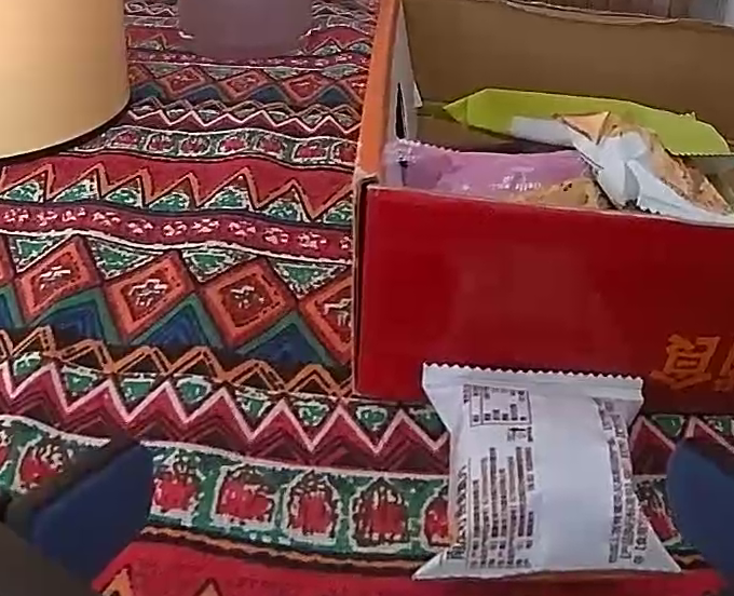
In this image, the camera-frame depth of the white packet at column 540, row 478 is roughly 17.8 centimeters.
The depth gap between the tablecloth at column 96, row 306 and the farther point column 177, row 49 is 22.8 centimeters.
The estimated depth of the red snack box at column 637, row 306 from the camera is 20.6 centimeters.
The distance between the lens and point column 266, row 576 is 18.3 centimeters.
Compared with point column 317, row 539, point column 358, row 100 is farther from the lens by 23.1 centimeters.
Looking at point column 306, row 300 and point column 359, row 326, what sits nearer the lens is point column 359, row 326.
